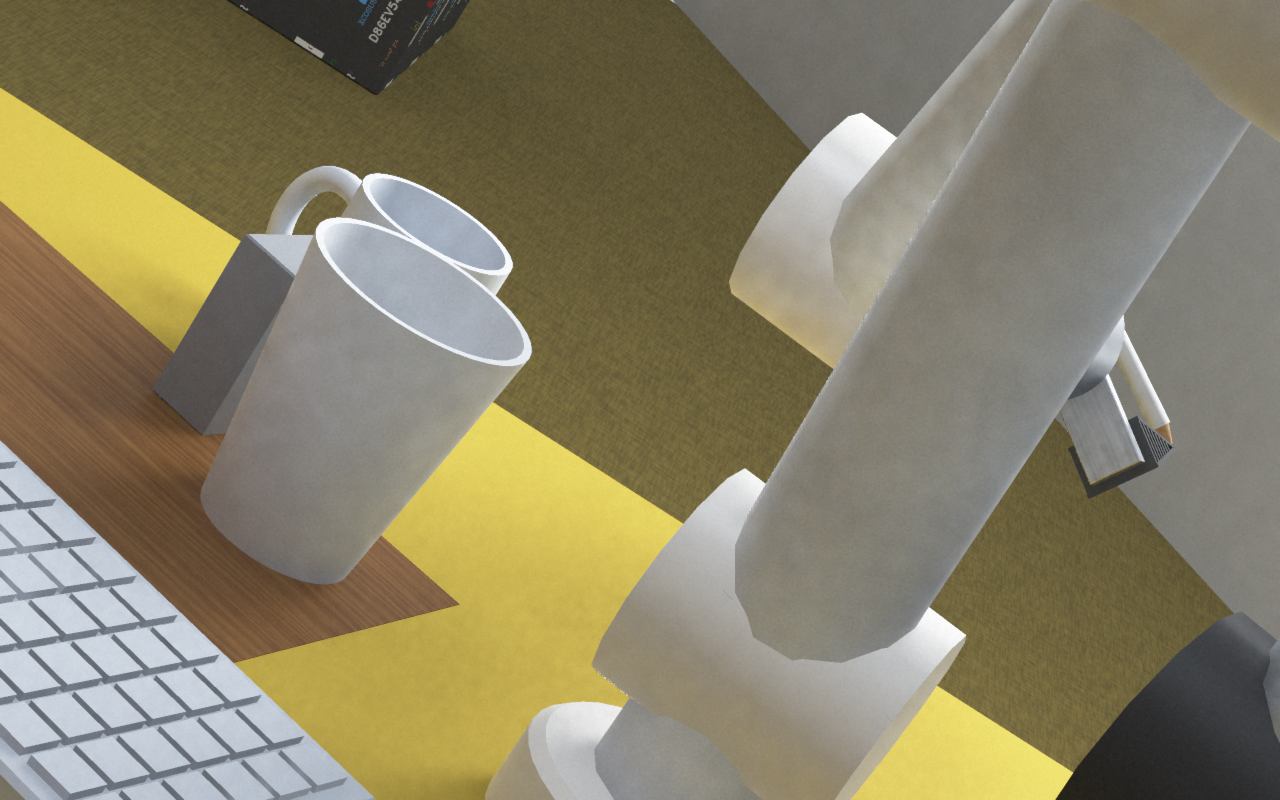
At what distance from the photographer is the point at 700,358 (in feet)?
12.58

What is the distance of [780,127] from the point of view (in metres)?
5.11

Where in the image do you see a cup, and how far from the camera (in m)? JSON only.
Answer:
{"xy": [356, 399], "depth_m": 1.008}

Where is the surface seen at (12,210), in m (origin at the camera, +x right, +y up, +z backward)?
(-0.240, 0.072, -1.176)

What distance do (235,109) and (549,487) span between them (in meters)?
2.47

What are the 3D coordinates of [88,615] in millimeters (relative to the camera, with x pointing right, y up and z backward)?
(-163, -64, -910)

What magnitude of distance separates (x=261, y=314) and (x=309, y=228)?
2.38 m

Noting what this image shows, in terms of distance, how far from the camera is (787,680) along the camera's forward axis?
0.92 meters

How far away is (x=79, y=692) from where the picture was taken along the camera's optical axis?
86.7 cm

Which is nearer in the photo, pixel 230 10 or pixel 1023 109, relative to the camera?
pixel 1023 109

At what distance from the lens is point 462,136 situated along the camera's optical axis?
160.03 inches

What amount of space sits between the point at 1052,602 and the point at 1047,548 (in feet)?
0.61

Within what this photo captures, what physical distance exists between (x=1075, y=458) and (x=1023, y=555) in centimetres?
265.5

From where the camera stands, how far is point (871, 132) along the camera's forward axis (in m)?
1.09

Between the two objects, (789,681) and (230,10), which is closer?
(789,681)

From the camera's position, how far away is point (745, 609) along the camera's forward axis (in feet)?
3.03

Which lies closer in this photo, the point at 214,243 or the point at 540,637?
the point at 540,637

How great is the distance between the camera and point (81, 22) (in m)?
3.60
